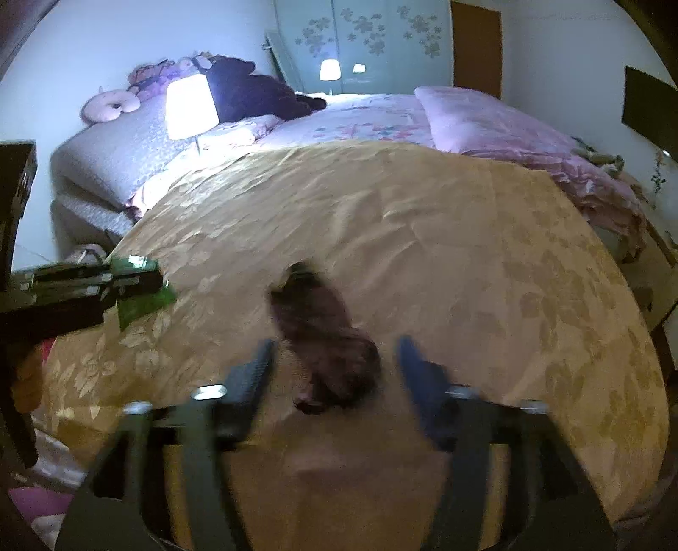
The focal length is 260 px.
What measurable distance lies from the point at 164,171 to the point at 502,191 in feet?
3.618

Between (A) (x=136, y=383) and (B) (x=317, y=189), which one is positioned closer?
(A) (x=136, y=383)

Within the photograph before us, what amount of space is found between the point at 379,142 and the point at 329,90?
325.5 cm

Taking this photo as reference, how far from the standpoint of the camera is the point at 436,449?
98 millimetres

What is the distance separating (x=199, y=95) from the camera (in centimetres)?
52.6

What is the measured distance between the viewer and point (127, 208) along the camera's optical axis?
2.317 ft

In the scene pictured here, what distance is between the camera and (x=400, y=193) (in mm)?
249

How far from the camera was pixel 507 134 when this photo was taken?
545 mm

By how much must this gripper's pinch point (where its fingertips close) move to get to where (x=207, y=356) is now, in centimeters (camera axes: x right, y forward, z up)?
(-8.1, 1.2, -1.1)

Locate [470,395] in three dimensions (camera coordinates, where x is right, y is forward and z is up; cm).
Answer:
(4.5, 7.4, -4.0)

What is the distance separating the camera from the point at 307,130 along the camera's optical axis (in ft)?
3.157

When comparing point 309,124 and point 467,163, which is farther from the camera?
point 309,124

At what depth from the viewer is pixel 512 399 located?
0.354ft

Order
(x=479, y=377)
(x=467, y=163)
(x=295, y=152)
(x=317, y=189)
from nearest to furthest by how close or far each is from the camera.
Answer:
1. (x=479, y=377)
2. (x=317, y=189)
3. (x=467, y=163)
4. (x=295, y=152)

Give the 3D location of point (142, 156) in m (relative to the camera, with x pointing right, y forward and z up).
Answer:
(-0.799, 0.758, 0.501)

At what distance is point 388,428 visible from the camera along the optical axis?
109 mm

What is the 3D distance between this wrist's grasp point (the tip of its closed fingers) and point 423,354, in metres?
0.047

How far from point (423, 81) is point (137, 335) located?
3.643 metres

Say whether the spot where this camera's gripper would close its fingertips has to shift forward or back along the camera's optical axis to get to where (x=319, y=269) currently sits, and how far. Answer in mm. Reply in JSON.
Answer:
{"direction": "forward", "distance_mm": 55}

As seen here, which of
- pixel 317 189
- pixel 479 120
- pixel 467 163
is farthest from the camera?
pixel 479 120

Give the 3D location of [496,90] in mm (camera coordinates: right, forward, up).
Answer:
(2277, 2482, 2694)

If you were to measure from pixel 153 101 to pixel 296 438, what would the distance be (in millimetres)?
1571

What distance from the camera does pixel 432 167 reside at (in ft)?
0.965

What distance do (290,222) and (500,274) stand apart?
0.179 metres

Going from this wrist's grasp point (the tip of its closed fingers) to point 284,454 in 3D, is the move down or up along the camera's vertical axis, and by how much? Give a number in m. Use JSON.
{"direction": "down", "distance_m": 0.047}

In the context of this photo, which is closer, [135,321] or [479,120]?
[135,321]

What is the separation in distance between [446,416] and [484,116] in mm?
969
